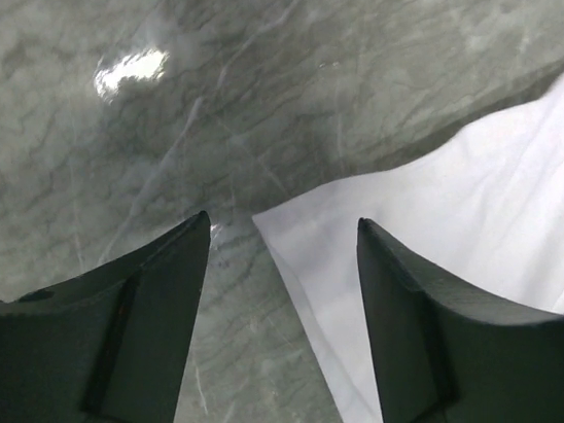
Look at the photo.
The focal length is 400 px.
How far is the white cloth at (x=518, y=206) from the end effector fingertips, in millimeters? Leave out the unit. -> 134
